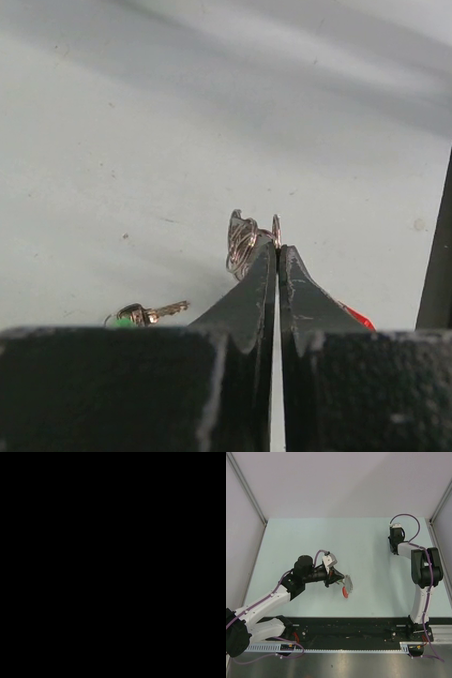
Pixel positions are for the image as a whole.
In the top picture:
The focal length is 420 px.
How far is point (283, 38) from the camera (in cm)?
45.8
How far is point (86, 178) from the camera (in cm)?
35.4
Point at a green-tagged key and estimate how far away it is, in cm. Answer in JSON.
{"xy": [144, 315], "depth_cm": 31.2}
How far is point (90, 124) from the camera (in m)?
0.377
